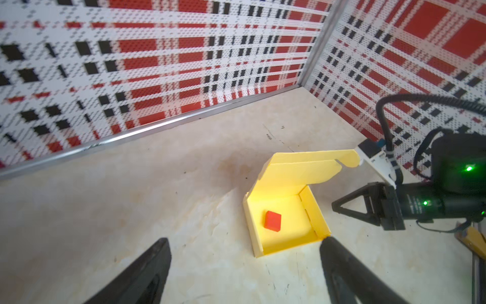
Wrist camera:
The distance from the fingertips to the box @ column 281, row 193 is 29.5 cm.
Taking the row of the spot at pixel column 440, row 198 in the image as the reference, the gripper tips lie below it.
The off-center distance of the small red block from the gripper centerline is 5.5 cm right.
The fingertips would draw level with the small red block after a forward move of 19.4 cm.
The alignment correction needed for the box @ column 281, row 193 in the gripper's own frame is 7.8 cm right and 16.2 cm down.
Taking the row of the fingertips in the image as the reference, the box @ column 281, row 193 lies above it.
